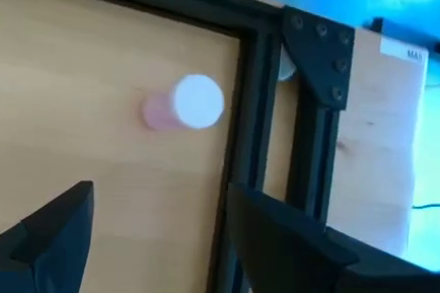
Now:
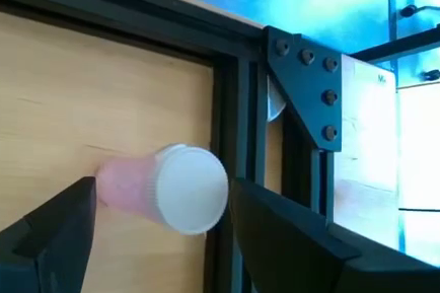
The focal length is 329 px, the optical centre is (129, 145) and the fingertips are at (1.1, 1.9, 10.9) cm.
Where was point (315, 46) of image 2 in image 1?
[330, 23]
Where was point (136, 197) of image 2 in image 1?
[166, 118]
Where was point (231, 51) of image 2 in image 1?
[252, 25]
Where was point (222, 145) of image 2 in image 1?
[240, 99]
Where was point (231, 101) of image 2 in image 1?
[250, 64]
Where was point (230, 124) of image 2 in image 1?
[247, 83]
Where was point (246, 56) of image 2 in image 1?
[266, 29]
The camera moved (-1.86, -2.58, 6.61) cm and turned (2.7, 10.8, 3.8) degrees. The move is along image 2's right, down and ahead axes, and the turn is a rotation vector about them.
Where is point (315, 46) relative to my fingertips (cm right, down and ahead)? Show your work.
Match in image 1: (330, 23)
Lens distortion: small
With the camera's turn undone = (330, 23) rotated by (-2.7, -10.8, -3.8) degrees = (244, 40)
Shift in x = 244 − 315 = -71 px
Pixels from centre = 244 − 129 = 115 px
Depth = (focal length × move right − pixels from centre × move ahead) ÷ shift = (329 × (-1.86) − 115 × 6.61) ÷ (-71) = (-611.94 − 760.15) ÷ (-71) = -1372.09 ÷ (-71) = 19.3 cm
Right of the camera ≈ 11.1 cm
Down from the camera ≈ -5.9 cm
From the fingertips = (right, down, depth) − fingertips = (11.1, -5.9, 19.3) − (1.1, 1.9, 10.9) = (10.0, -7.8, 8.4) cm
Between the fingers? no
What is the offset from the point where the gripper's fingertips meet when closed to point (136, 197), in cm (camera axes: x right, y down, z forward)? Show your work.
Match in image 1: (166, 118)
Lens distortion: small
With the camera's turn undone = (166, 118) rotated by (-2.7, -10.8, -3.8) degrees = (102, 133)
Shift in y = 133 − 197 = -64 px
Pixels from centre = 133 − 145 = -12 px
Depth = (focal length × move down − pixels from centre × move ahead) ÷ shift = (329 × (-2.58) − (-12) × 6.61) ÷ (-64) = (-848.82 − (-79.32)) ÷ (-64) = -769.5 ÷ (-64) = 12.0 cm
Right of the camera = (x − centre x) × depth ÷ focal length = (136 − 129) × 12.0 ÷ 329 = 0.3 cm
Down from the camera = (y − centre y) × depth ÷ focal length = (197 − 145) × 12.0 ÷ 329 = 1.9 cm
From the fingertips = (right, down, depth) − fingertips = (0.3, 1.9, 12.0) − (1.1, 1.9, 10.9) = (-0.8, 0.0, 1.1) cm
Between the fingers? maybe
